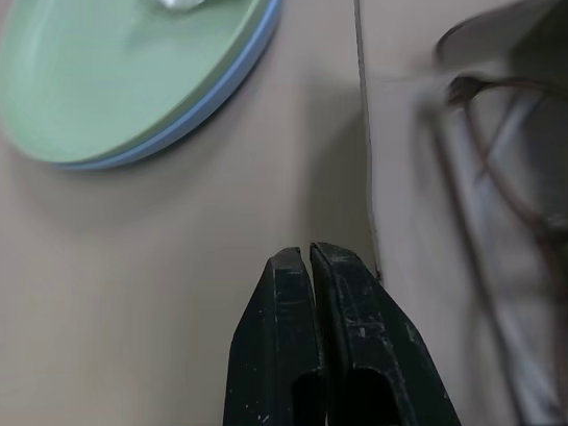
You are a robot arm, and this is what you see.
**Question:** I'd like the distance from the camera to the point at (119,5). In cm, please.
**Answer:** Roughly 22.8 cm

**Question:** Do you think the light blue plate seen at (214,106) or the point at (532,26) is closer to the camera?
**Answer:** The point at (532,26)

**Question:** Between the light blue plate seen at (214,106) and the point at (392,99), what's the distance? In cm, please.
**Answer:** Roughly 7.4 cm

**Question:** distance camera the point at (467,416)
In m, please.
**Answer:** Roughly 0.108 m

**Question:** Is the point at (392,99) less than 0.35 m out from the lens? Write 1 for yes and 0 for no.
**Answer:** 1

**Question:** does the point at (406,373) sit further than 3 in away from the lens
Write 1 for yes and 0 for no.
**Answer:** 0

